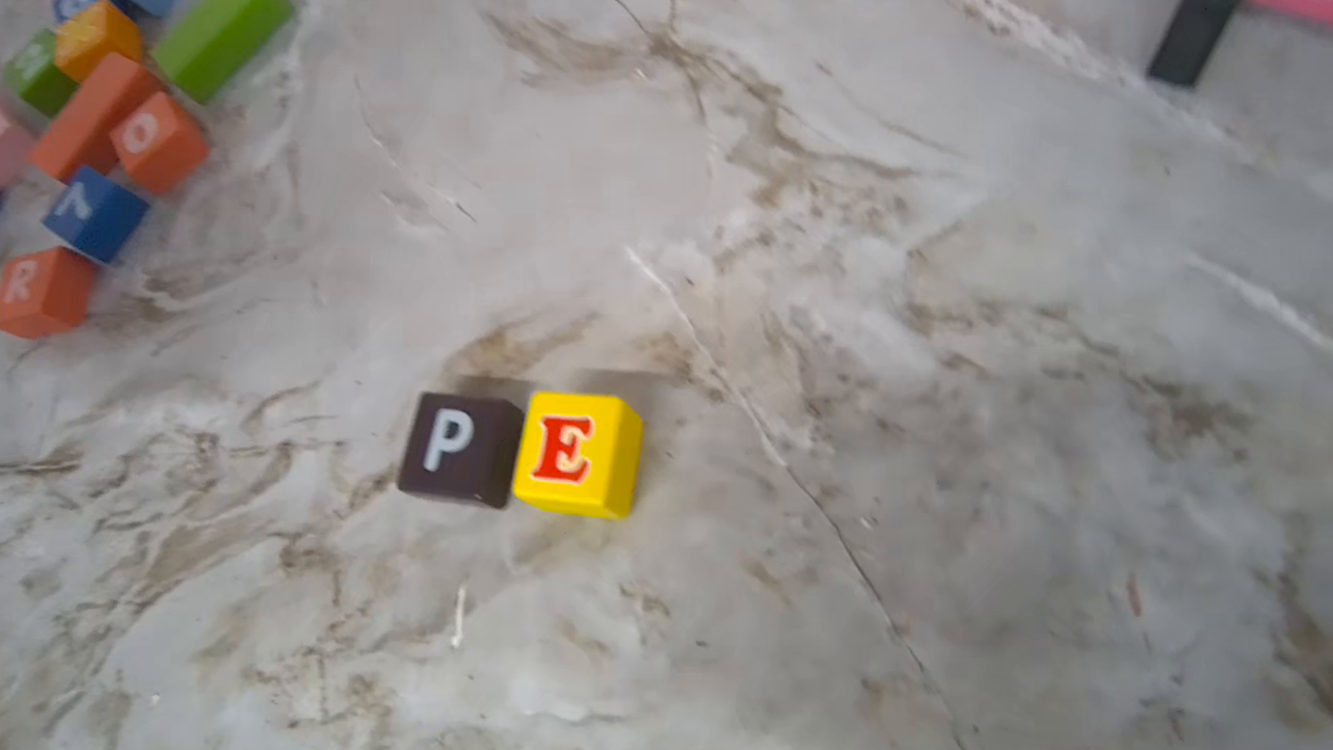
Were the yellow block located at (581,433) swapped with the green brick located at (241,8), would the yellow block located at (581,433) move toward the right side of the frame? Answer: No.
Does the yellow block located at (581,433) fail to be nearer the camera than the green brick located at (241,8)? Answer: No.
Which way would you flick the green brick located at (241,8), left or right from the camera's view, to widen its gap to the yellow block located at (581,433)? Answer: Left.
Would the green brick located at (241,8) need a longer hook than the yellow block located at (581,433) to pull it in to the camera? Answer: Yes.
